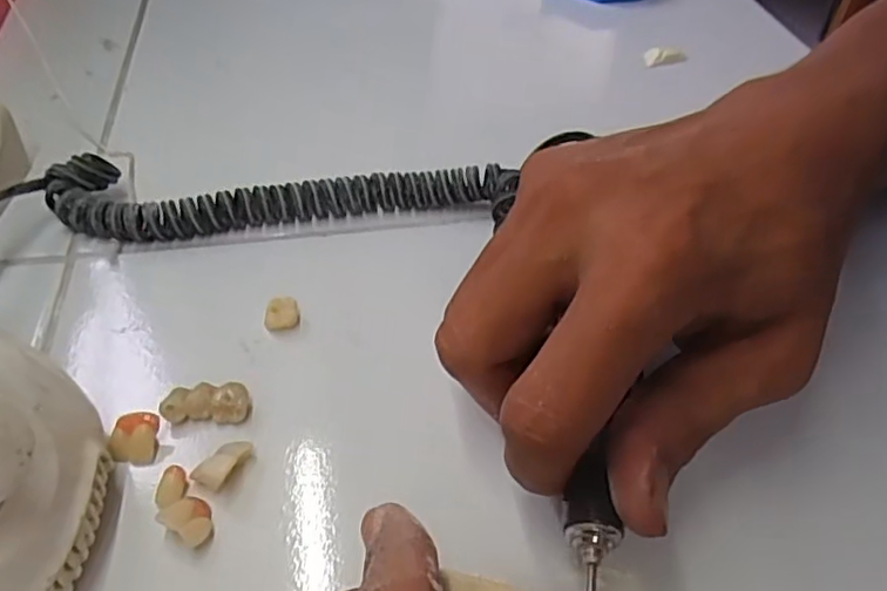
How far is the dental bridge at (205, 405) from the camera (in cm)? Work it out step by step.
Edges: (160, 403), (251, 403)
Physical size ~ 3.0 cm
Size in the image = 251 - 160 = 91 px
Focal length ~ 690 px
Depth = focal length * physical size / size in the image = 690 * 3.0 / 91 = 22.7 cm
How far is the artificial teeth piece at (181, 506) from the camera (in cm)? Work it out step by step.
Edges: (161, 475), (207, 542)
Physical size ~ 2.3 cm
Size in the image = sqrt((207 - 161)**2 + (542 - 475)**2) = 81 px
Depth = focal length * physical size / size in the image = 690 * 2.3 / 81 = 19.6 cm
